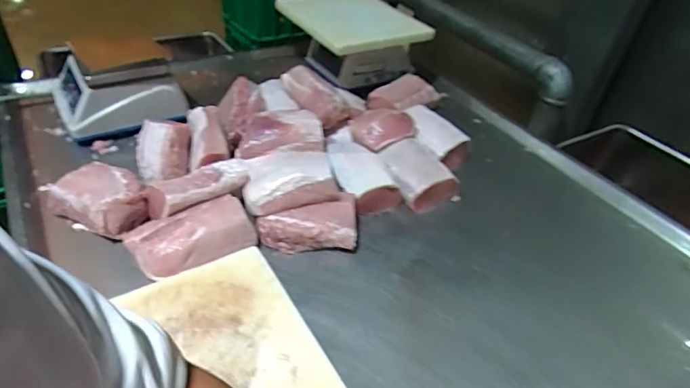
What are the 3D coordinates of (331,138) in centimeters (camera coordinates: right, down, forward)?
(-3.1, -12.4, 103.6)

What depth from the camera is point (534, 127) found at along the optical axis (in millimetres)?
2074

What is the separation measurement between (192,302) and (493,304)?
1.616 ft

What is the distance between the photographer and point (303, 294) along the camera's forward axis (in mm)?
762

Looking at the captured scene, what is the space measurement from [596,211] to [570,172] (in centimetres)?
16.4

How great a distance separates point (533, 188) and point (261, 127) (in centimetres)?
64.7

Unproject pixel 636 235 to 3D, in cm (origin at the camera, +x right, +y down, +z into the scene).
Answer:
(60.7, 8.5, 95.8)

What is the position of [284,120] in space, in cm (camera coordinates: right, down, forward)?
(-12.6, -15.3, 95.8)

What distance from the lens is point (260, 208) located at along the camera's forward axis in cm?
82.5

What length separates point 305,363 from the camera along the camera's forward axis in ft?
2.084

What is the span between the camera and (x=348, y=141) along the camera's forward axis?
1063 mm

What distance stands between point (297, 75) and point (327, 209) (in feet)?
1.485

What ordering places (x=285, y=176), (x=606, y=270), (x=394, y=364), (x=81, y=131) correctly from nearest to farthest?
(x=394, y=364) < (x=285, y=176) < (x=606, y=270) < (x=81, y=131)

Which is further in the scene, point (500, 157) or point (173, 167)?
point (500, 157)

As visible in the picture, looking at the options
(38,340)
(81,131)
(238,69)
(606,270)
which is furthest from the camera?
(238,69)

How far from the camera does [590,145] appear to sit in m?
1.658

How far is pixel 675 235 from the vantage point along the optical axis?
1052 millimetres

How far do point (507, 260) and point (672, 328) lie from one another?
0.334m

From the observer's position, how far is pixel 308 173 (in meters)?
0.835

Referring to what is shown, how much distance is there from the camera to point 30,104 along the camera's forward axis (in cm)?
117.4

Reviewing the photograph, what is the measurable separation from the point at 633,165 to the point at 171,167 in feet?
5.185

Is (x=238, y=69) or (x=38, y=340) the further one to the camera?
(x=238, y=69)

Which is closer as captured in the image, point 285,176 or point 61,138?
point 285,176
